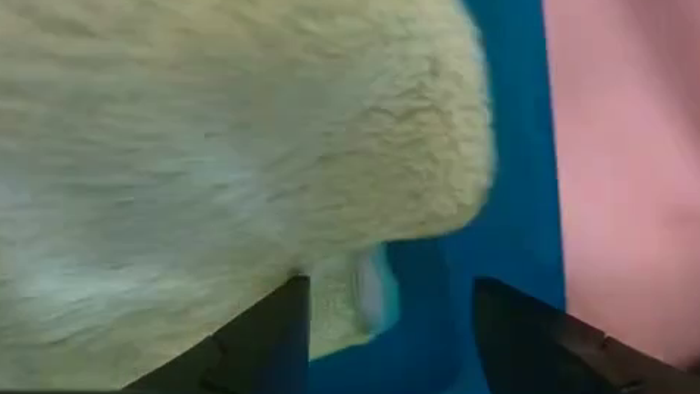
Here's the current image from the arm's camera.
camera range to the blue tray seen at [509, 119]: 0.138 m
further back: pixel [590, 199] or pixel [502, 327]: pixel [590, 199]
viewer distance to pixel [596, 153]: 0.146 m
